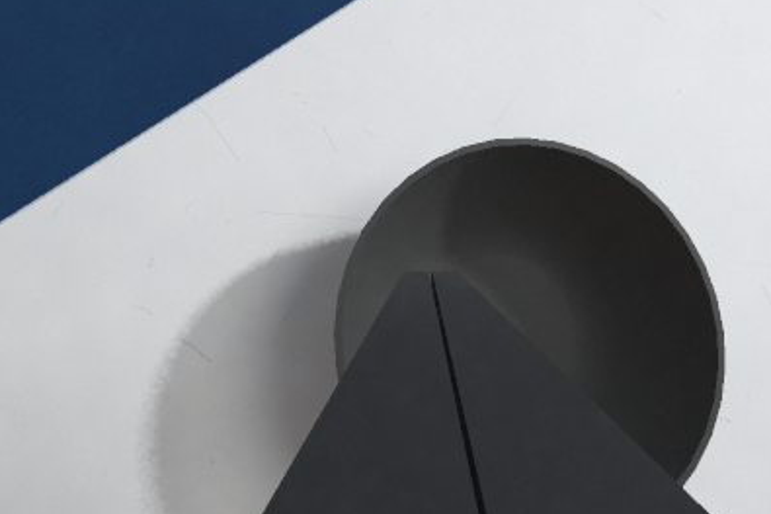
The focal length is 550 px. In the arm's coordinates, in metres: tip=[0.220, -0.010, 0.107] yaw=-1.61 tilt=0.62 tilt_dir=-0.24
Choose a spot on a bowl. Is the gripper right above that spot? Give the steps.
Bowl: pixel (561, 280)
Where the gripper would land if it went straight down: (378, 294)
Offset right in the image ≈ 0.088 m
Offset up in the image ≈ 0.005 m
Image right, in the arm's axes = (cos(yaw), sin(yaw)) = (cos(-1.61), sin(-1.61)) = (-0.039, -0.999)
Image up, in the arm's axes = (-sin(yaw), cos(yaw)) = (0.999, -0.039)
Move = offset right × image right + offset up × image up = 0.088 × (-0.039, -0.999) + 0.005 × (0.999, -0.039) = (0.002, -0.088) m
Goal = tip + move = (0.220, -0.010) + (0.002, -0.088) = (0.222, -0.098) m
Length of the move = √(0.002² + (-0.088)²) = 0.088 m
Lined up (within 0.02 m)? 0.088 ≥ 0.02, so no
